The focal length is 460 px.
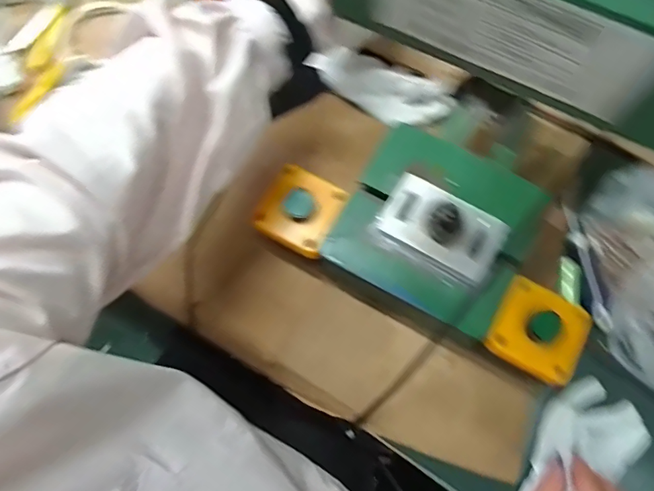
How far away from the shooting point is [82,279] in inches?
10.22

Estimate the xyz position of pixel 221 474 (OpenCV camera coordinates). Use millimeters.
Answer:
(-62, 136, 283)

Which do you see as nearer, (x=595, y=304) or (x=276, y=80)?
(x=276, y=80)

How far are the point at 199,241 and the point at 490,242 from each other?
0.266 m

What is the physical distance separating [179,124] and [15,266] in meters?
0.132

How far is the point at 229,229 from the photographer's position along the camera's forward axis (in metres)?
0.450

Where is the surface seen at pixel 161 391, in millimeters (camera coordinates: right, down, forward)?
(-96, 86, 282)

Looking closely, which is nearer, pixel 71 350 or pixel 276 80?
pixel 71 350

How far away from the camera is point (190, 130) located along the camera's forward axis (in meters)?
0.327

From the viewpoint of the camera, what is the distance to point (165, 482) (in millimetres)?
257

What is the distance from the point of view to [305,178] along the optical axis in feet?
1.386

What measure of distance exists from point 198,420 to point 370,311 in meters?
0.203

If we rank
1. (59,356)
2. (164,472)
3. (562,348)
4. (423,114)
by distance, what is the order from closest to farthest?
(59,356) → (164,472) → (562,348) → (423,114)

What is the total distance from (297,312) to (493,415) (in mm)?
205

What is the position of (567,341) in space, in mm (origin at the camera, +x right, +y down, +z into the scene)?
(197, 79, 365)

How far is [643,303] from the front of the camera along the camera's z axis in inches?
15.79

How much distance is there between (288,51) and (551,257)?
0.300 metres

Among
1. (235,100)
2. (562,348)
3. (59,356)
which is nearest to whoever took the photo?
(59,356)

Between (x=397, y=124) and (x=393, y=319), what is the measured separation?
190 millimetres

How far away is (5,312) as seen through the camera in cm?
22.5

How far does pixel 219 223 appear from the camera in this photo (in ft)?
1.467

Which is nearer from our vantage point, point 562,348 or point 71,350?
point 71,350

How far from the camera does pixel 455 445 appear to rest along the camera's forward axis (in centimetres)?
40.7
